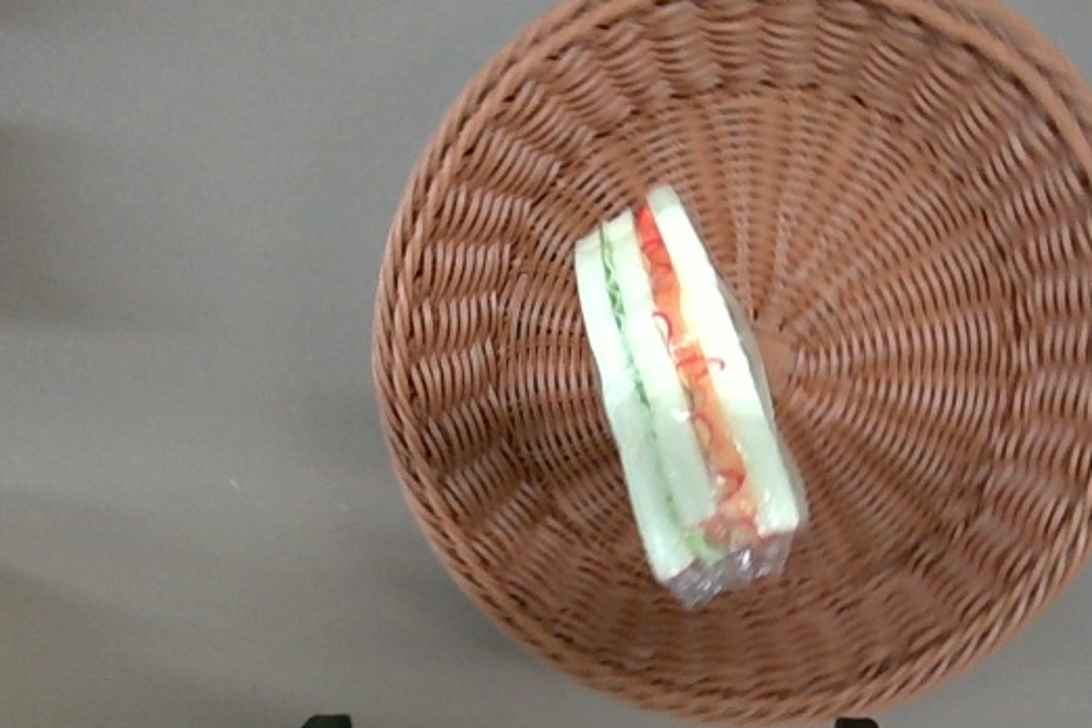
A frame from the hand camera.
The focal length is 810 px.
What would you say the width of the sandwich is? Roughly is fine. Somewhere near 51 millimetres.
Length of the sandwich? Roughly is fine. About 127 millimetres, I think.
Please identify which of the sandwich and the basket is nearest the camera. Pretty sure it's the sandwich.
